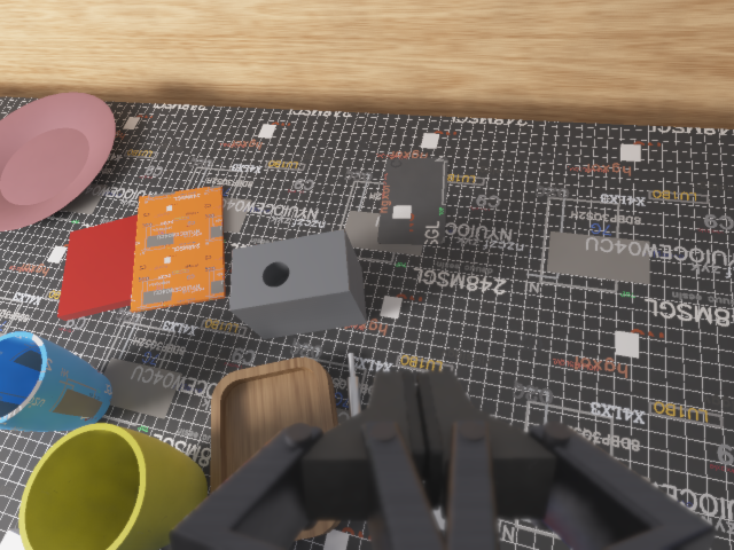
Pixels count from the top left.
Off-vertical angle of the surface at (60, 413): 5 degrees
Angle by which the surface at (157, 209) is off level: 9 degrees
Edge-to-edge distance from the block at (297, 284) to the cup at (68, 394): 5 inches
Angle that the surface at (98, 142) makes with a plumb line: 69 degrees
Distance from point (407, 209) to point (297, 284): 5 inches
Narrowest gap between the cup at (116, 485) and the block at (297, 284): 3 inches
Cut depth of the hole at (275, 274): 1 inch
